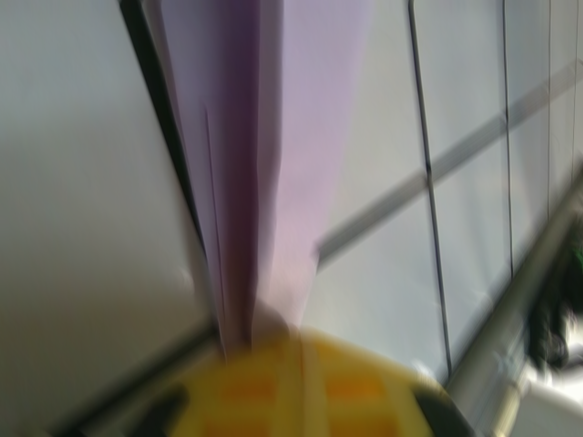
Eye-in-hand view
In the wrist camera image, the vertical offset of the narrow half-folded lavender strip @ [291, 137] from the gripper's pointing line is 5 cm up.
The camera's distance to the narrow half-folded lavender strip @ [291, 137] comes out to 9 cm.
